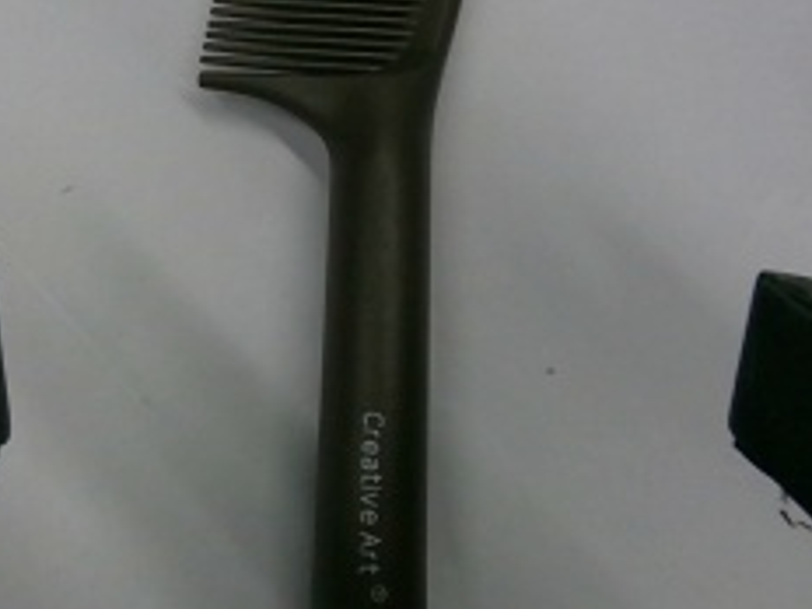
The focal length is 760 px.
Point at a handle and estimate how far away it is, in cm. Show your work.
Position in the image: (372, 397)
Opposite edges: (324, 386), (426, 388)
Span in the image = √((426 − 324)² + (388 − 386)²) = 102 px
Actual span ≈ 1.7 cm
Distance from the camera = focal length × actual span ÷ span in the image = 760 × 1.7 ÷ 102 = 12.7 cm
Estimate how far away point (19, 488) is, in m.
0.14
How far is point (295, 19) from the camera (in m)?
0.15
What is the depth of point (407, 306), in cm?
13.2
